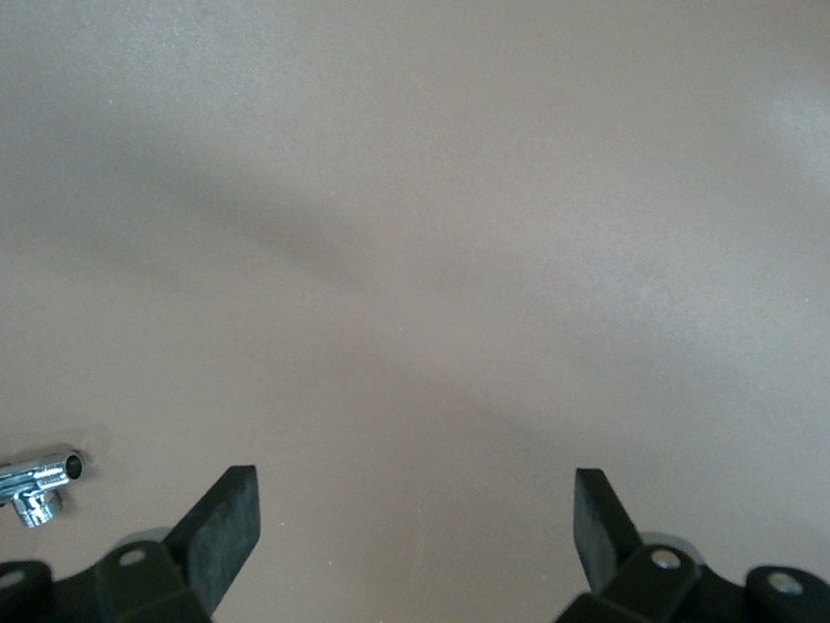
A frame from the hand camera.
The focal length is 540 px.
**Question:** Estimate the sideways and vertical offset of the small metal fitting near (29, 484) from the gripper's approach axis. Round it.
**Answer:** left by 23 centimetres, then down by 6 centimetres

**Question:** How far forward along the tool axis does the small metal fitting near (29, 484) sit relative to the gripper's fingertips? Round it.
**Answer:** about 14 centimetres

